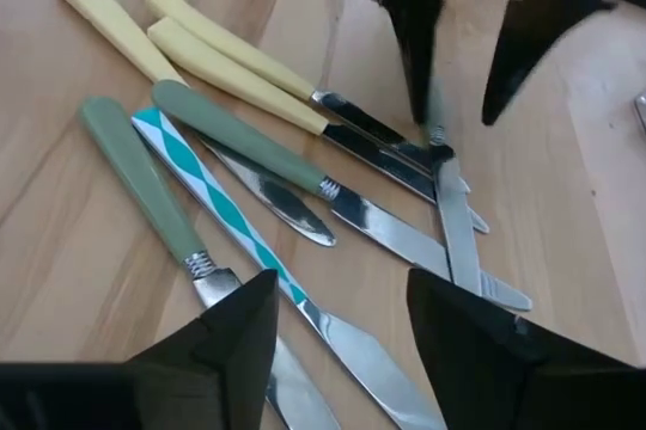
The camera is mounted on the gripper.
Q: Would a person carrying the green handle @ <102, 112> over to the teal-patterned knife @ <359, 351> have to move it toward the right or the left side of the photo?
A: Right
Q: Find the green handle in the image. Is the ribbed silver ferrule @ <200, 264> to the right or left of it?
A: Right
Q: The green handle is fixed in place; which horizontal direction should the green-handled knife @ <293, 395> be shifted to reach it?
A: Left
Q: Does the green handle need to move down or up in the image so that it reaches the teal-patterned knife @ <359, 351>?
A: Down
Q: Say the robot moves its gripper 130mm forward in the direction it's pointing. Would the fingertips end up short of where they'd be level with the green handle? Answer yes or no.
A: No
